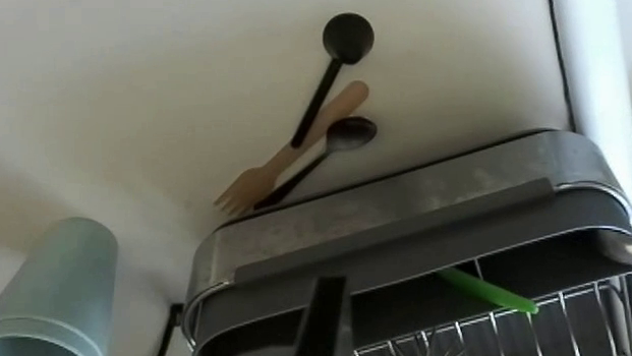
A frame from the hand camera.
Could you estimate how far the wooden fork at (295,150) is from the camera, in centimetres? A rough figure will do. 58 centimetres
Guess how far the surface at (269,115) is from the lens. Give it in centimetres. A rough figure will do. 56 centimetres
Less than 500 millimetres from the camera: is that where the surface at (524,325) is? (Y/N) N
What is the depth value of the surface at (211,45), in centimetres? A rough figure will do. 53 centimetres
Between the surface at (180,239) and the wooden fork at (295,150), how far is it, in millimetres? 128 millimetres
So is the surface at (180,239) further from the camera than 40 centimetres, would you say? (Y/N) Y
